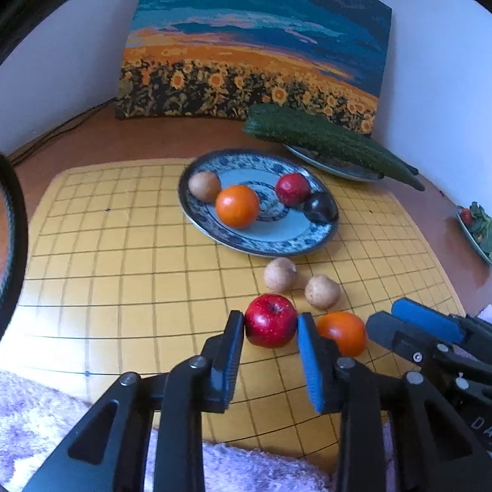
Prompt: Planning a pinch grasp: is the orange near [237, 204] narrower than the 2 cm finger gap? Write 1 for yes and 0 for no.
Response: 0

Prompt: Report the point-to-point distance between the yellow grid board near [125, 287] and the orange near [237, 204]. Report lengths in centimeters. Roughly is fine. Digits only.
Response: 10

Prompt: How far does the sunflower painting near [193, 65] lie from the point of view of this shot (centimeters)? Roughly is fine. Digits only.
Response: 26

